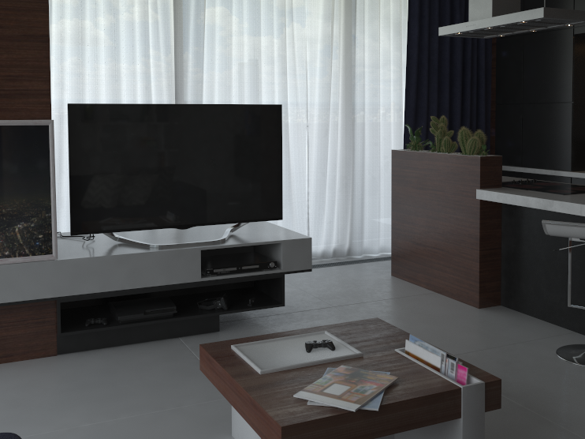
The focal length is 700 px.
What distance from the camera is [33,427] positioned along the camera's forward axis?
2.87 meters

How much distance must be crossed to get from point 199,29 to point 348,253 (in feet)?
7.45

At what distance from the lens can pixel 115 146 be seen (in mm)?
3805

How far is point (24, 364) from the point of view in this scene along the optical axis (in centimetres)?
357

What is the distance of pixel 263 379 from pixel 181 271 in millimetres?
1549

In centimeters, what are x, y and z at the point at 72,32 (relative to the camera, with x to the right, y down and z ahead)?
(-157, -133, 492)

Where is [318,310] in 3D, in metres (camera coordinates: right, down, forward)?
(0.17, 0.57, 4.44)

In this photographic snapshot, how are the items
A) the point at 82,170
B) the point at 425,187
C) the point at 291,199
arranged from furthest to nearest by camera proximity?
the point at 291,199, the point at 425,187, the point at 82,170

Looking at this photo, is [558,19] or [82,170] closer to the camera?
[82,170]

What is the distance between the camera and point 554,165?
18.9 ft

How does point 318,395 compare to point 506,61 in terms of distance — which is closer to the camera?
point 318,395

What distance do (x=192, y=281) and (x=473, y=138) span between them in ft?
6.49

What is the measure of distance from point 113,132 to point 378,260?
111 inches

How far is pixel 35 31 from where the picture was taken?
3.42m

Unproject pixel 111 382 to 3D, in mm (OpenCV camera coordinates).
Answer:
(-830, 743, 3318)

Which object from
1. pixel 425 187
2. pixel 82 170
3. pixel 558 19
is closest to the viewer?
pixel 82 170

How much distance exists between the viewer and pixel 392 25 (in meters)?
5.95

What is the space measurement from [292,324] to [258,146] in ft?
3.50

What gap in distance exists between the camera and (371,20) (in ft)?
19.1

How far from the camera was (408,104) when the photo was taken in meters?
6.02

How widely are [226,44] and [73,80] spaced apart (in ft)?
3.83

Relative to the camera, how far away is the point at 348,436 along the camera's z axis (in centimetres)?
214

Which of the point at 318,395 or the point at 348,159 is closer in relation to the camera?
the point at 318,395
